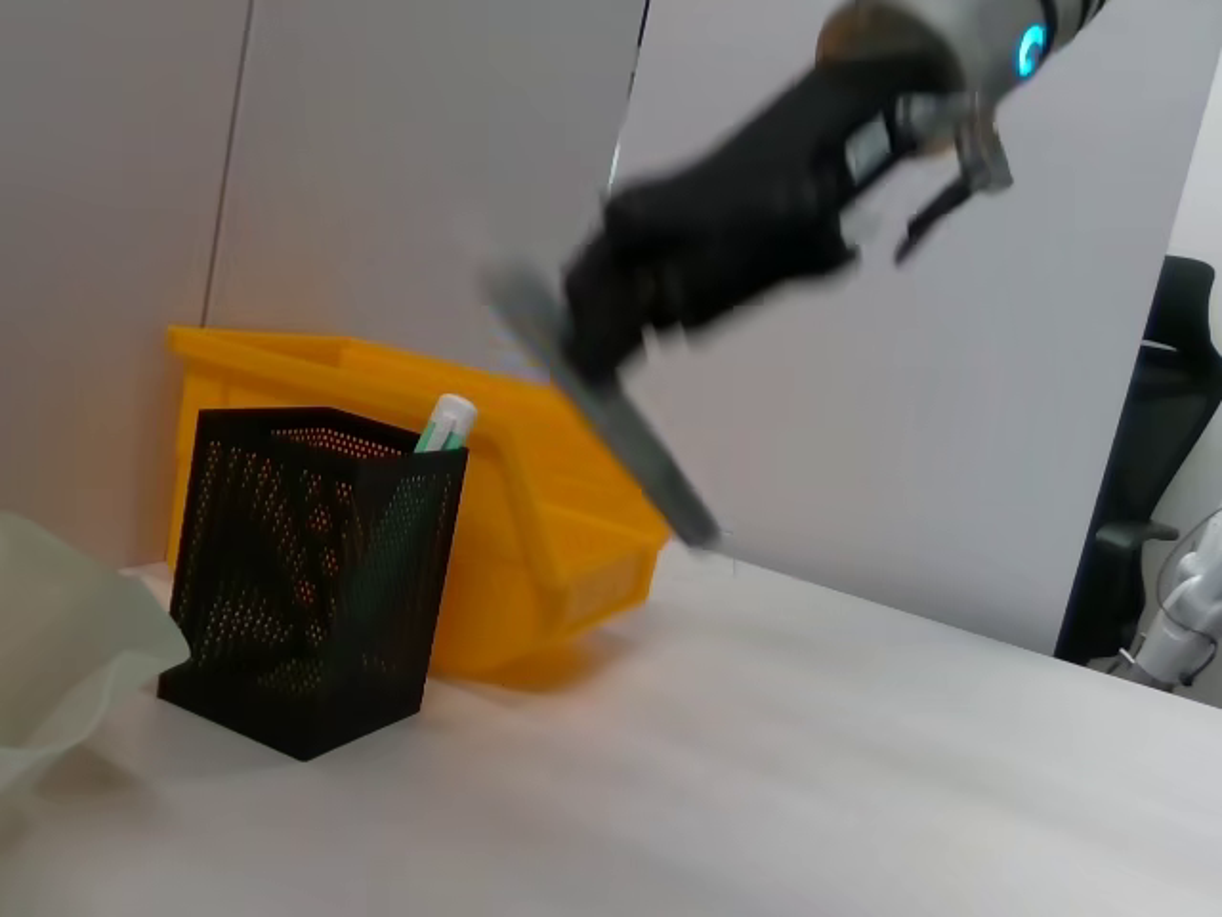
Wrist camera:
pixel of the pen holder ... (316, 554)
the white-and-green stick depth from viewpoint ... 17.4 in
